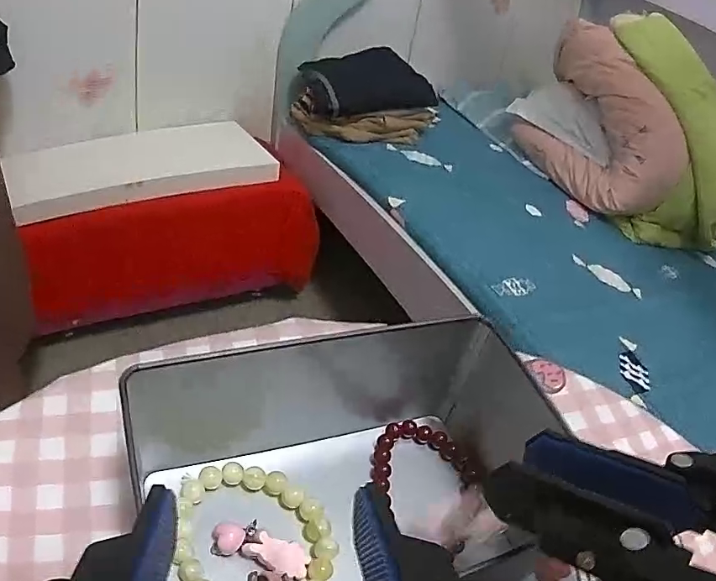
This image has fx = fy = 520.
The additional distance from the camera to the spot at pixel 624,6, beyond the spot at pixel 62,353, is 41.4 centimetres.
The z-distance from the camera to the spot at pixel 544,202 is 122.3 centimetres.
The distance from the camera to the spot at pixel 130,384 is 15.5 centimetres.
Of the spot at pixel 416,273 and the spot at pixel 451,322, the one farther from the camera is the spot at pixel 416,273.
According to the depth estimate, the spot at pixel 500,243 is 100.9 centimetres from the camera.
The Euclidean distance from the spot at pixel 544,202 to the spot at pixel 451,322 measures 112.8 centimetres.
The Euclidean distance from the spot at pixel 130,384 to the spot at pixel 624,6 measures 203.7 centimetres.
